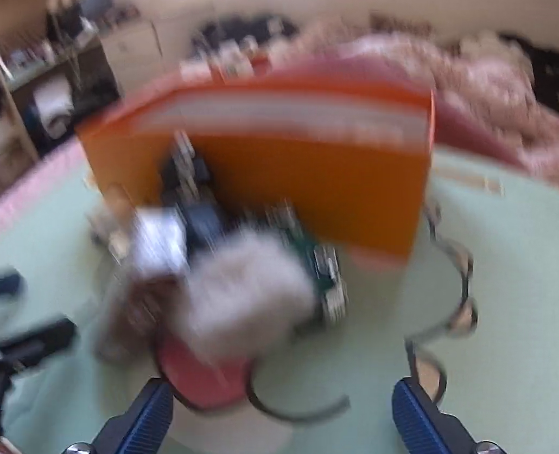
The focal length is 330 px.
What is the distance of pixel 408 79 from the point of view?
36.9 centimetres

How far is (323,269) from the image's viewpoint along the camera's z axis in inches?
5.58

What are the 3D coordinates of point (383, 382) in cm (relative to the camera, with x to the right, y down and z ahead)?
(4.4, 6.3, 12.3)

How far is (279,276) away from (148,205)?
15.7 cm

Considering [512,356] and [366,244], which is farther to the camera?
[366,244]

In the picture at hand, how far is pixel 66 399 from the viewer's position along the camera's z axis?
0.12 metres

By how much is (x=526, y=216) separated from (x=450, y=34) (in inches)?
46.31

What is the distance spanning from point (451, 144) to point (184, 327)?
1.008 ft

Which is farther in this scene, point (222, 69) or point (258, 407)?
point (222, 69)

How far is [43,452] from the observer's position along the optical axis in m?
0.10

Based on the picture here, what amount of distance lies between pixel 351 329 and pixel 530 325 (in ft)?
0.33

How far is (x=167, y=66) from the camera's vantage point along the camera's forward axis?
4.291ft

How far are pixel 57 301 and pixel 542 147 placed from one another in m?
0.78

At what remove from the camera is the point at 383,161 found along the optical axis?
151mm

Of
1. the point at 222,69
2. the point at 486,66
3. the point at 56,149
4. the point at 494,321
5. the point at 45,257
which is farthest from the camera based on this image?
the point at 56,149

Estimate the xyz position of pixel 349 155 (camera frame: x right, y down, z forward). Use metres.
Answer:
(0.033, -0.035, 0.155)

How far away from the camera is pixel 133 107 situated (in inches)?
10.43

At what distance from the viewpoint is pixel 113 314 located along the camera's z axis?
0.400 ft

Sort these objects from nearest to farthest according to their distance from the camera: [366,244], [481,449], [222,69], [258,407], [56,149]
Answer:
[481,449] → [258,407] → [366,244] → [222,69] → [56,149]

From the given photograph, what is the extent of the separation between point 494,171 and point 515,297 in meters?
0.17

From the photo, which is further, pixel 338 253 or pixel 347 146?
pixel 338 253

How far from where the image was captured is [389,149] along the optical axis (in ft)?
0.48

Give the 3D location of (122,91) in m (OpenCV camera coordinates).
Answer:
(-0.779, -0.721, 1.474)
